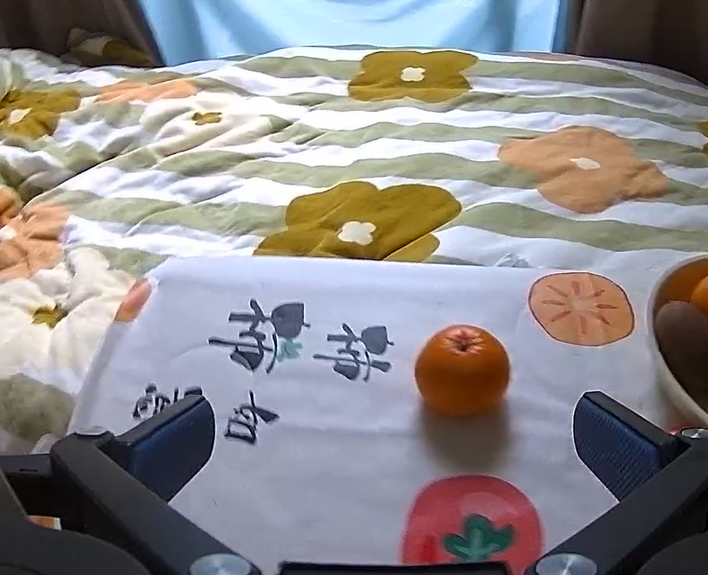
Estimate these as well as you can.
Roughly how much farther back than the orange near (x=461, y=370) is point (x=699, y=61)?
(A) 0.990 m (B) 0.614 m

A

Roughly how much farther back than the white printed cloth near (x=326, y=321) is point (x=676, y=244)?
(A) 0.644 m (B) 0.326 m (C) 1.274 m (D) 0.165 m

B

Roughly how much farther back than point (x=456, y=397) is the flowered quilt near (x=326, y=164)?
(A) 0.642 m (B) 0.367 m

A

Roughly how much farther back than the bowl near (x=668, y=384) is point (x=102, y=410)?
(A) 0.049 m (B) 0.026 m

A

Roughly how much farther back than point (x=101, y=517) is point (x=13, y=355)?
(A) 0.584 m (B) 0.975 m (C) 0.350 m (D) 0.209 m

A

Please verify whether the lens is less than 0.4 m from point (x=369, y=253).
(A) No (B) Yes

A

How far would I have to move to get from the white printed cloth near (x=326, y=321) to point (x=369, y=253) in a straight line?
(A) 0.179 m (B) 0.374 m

B

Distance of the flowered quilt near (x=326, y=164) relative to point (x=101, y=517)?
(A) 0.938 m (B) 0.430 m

A

